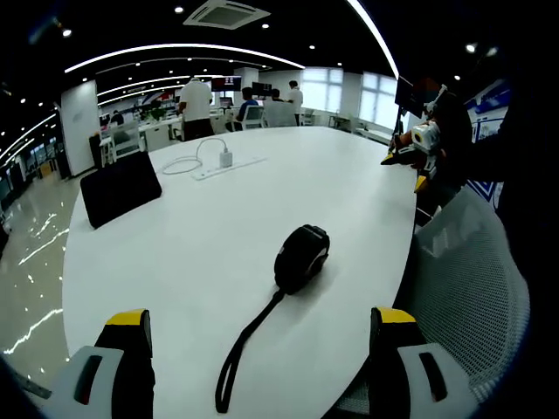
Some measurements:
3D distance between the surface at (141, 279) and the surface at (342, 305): 0.3 m
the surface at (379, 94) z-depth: 3.7 m
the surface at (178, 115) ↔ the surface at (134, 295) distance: 3.7 m
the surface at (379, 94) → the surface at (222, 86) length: 4.3 m
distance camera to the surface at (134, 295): 0.2 m
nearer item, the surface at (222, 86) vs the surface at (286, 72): The surface at (222, 86)
